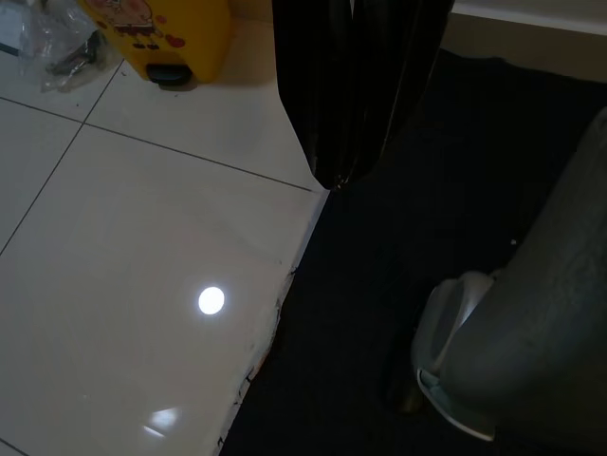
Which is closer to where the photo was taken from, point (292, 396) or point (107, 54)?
Point (292, 396).
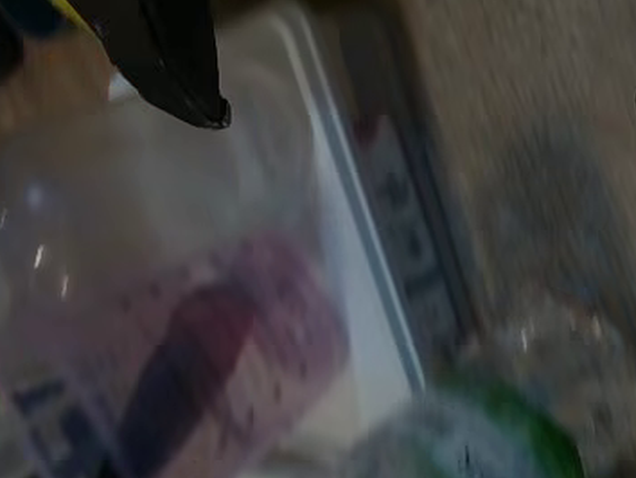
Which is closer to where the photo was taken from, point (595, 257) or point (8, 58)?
Point (595, 257).
